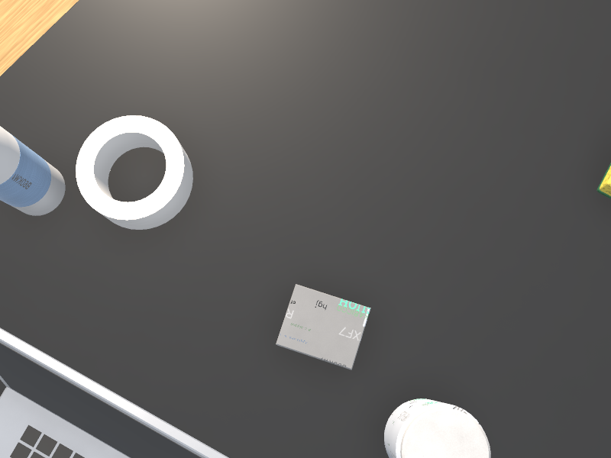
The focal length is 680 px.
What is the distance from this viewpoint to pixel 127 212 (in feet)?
2.306

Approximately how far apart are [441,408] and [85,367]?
1.234 feet

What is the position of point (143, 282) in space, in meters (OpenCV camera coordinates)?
(-0.174, 0.057, 0.736)

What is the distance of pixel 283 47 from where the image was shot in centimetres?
78.8

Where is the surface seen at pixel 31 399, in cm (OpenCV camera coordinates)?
(-27.6, 17.2, 68.9)

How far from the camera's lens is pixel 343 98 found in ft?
2.536

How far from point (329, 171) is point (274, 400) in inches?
9.94

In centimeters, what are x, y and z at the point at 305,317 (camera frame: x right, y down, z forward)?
(0.0, 9.0, 69.4)

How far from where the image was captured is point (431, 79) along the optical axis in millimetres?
775

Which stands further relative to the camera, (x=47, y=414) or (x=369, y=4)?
(x=369, y=4)

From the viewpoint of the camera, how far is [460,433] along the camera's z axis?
0.555 m

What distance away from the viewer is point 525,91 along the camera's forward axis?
76.8 centimetres

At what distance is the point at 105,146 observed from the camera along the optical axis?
724 millimetres

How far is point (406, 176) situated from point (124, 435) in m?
0.391

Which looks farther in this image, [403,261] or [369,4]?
[369,4]

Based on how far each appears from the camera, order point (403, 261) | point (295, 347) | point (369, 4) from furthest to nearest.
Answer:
point (369, 4)
point (403, 261)
point (295, 347)

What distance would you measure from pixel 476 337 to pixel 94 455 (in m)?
0.408

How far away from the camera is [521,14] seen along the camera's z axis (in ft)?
2.586

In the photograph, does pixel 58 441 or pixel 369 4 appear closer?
pixel 58 441

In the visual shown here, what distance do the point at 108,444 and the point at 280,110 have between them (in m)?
0.399

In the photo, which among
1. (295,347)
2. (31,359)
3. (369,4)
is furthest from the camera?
(369,4)

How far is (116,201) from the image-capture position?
70.6 cm

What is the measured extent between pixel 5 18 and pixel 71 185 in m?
1.048
